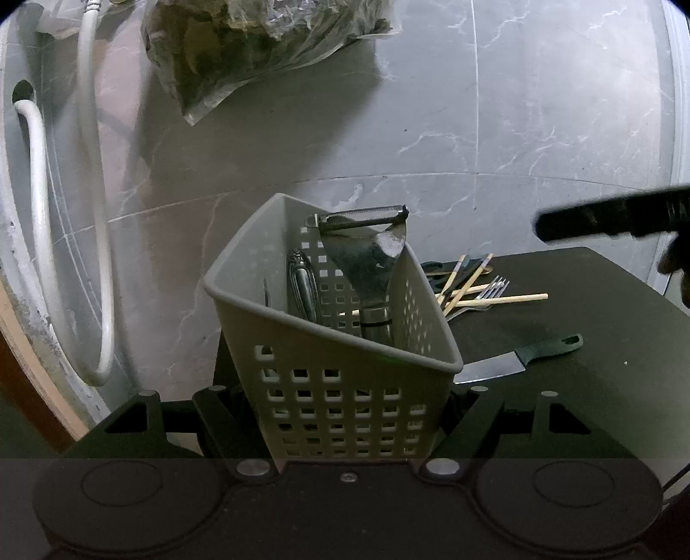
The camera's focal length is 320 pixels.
- From this vantage point, how far off is the plastic bag @ [258, 38]? Roughly is fine.
- 18cm
- What's the range from the camera to the black table @ [618, 387]? Roughly is fine.
- 23cm
- From the camera, how far is the green-handled knife @ [517, 359]? Roughly is fine.
- 29cm
- Let me know the depth of the fork @ [492, 288]. Roughly is fine.
- 40cm
- i need the depth for the spot at pixel [446, 376]
Roughly is fine.
- 9cm
- quick q: the spot at pixel [284, 109] under 80cm from the cam? Yes or no?
- yes
- Determine the distance from the spot at pixel [499, 118] to the green-handled knife @ [517, 359]. Roughly is fine.
- 34cm
